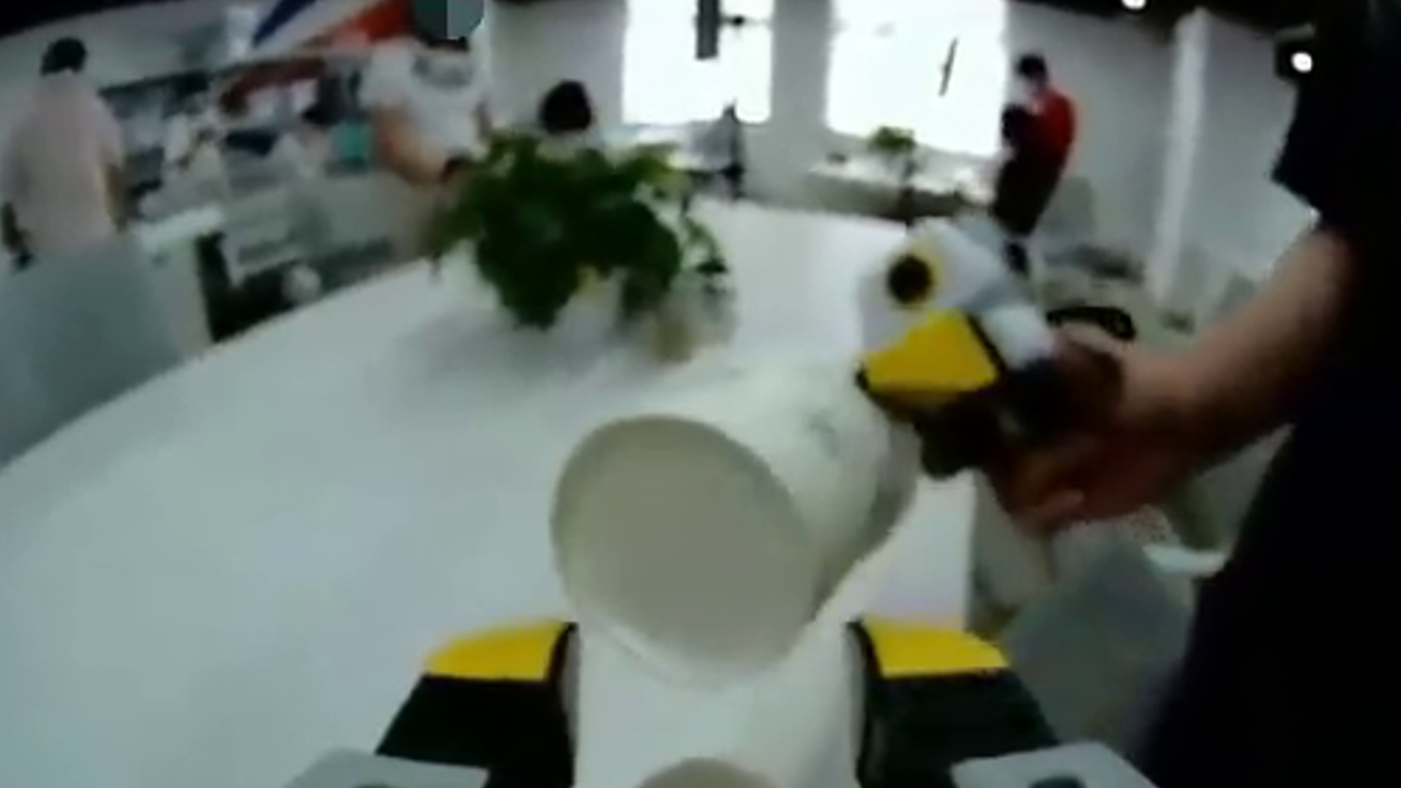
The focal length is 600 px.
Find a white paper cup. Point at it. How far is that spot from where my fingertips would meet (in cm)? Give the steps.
Where the fingertips would meet: at (685, 600), depth ≈ 12.4 cm
White paper cup: at (721, 507), depth ≈ 10.7 cm
Ahead = object depth - fingertip depth = 10.7 - 12.4 = -1.7 cm
Right of the fingertips ≈ 0.7 cm
Down from the fingertips ≈ -2.5 cm
Straight-line distance = √(ahead² + right² + down²) = √((-1.7)² + 0.7² + (-2.5)²) = 3.1 cm
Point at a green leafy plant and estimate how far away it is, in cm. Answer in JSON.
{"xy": [552, 223], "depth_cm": 70.1}
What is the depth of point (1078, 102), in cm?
391.0
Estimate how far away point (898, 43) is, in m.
4.39
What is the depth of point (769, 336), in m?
0.94
